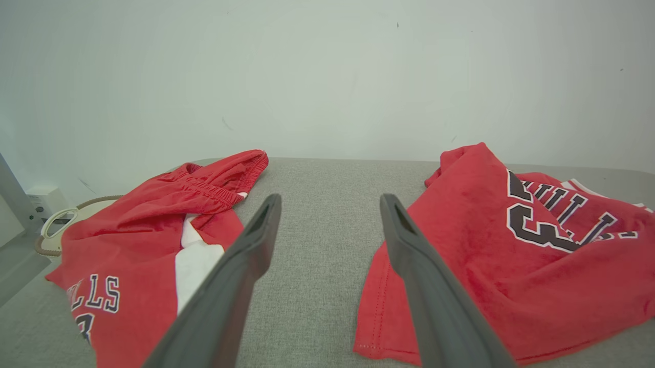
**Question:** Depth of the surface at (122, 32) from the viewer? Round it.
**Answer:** Maybe 52 centimetres.

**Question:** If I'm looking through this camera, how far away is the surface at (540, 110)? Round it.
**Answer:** Around 58 centimetres.

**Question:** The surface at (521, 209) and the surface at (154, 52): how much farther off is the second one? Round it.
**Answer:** The surface at (154, 52) is 28 centimetres farther back.

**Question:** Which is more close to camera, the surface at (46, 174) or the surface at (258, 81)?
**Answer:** The closer one is the surface at (258, 81).

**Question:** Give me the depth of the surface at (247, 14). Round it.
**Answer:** Depth: 51 centimetres.

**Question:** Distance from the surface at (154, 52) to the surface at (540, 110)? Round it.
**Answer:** Somewhere around 90 centimetres.

